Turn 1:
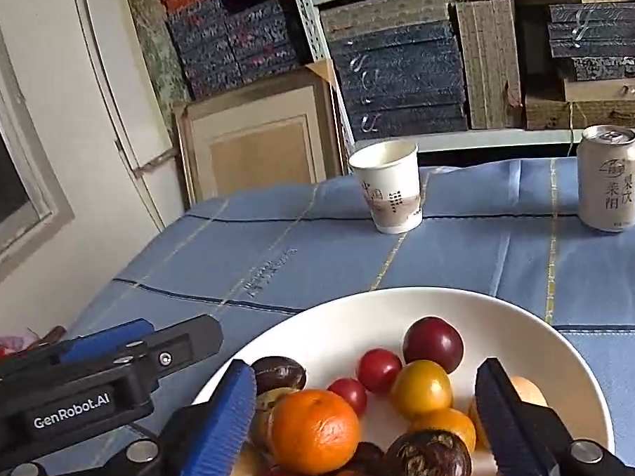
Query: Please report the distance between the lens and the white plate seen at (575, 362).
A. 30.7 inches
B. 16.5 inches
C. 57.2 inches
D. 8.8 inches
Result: D.
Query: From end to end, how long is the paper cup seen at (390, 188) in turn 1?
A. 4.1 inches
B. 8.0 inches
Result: A.
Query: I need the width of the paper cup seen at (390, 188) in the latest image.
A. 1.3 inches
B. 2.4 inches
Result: B.
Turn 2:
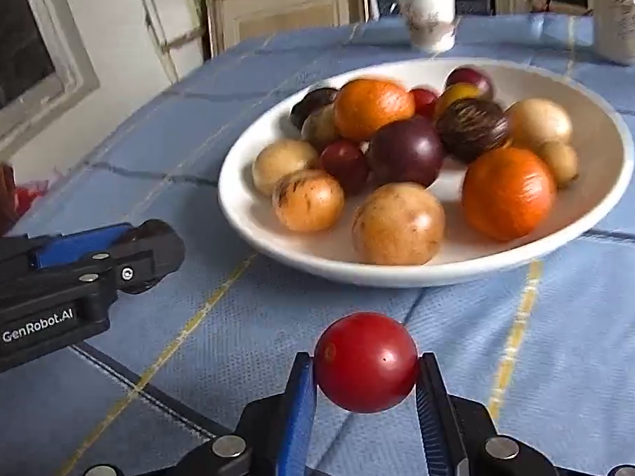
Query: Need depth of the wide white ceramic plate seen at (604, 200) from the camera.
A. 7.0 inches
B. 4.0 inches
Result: A.
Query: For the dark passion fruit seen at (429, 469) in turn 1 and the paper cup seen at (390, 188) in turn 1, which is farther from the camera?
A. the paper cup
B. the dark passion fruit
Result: A.
